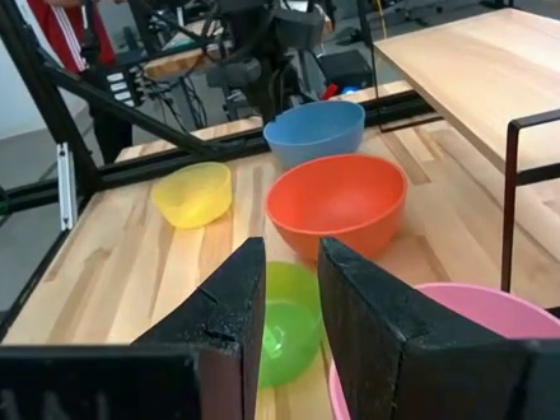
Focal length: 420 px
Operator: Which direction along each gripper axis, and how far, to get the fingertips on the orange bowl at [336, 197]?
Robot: right 0.083 m / down 0.130 m / forward 0.372 m
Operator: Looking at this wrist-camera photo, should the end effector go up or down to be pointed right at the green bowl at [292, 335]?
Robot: down
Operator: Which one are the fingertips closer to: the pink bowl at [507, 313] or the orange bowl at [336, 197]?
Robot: the pink bowl
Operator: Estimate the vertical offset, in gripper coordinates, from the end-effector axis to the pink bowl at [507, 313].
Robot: down 0.117 m
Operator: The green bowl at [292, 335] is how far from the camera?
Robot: approximately 0.380 m
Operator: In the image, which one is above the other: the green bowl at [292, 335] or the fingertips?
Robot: the fingertips
